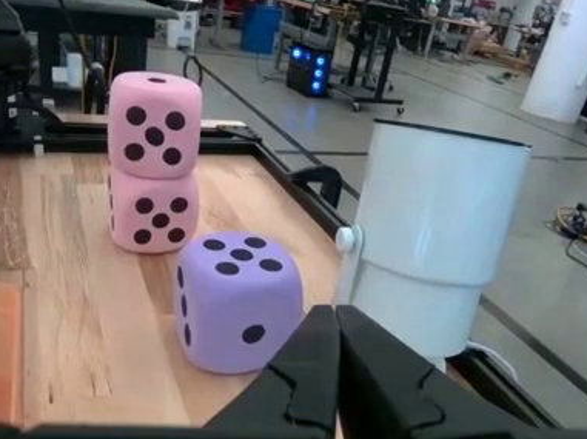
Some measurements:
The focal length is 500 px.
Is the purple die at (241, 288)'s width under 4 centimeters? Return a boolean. false
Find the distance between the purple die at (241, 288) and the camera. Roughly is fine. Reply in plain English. Its depth is about 34 centimeters.
